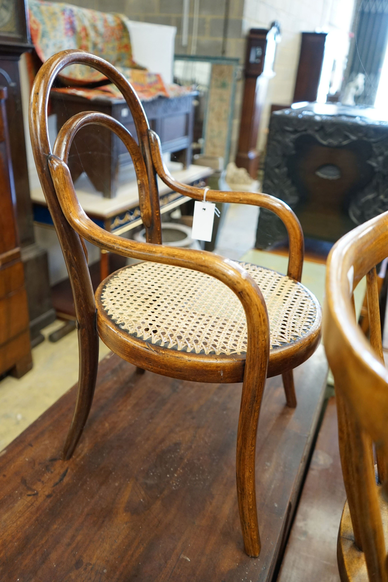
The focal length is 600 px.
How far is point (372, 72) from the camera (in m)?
1.171
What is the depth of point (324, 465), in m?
0.988
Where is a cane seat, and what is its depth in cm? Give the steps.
Pixel: (204, 311)
Endpoints: (97, 302), (319, 319)
Apparent span = √((319 − 97)² + (319 − 302)²) = 223 px
Real span ≈ 30.0 cm
Distance from the camera = focal length × real span ÷ apparent span = 600 × 30.0 ÷ 223 = 80.7 cm
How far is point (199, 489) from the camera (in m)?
0.858
